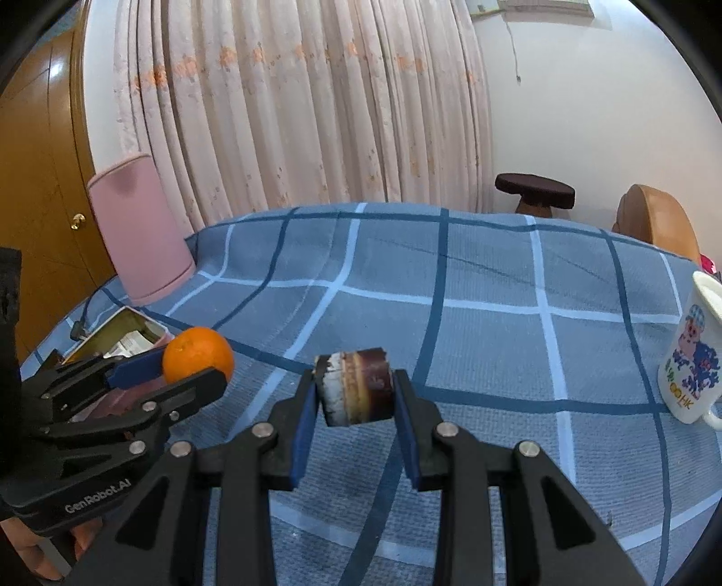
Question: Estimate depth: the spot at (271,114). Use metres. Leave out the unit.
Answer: 0.897

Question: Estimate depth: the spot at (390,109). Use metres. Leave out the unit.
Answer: 1.192

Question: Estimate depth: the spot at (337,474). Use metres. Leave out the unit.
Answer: 0.138

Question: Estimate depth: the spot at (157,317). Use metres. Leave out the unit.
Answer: 0.310

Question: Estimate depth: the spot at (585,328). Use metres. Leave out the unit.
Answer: 0.184

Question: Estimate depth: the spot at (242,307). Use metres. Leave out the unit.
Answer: 0.298

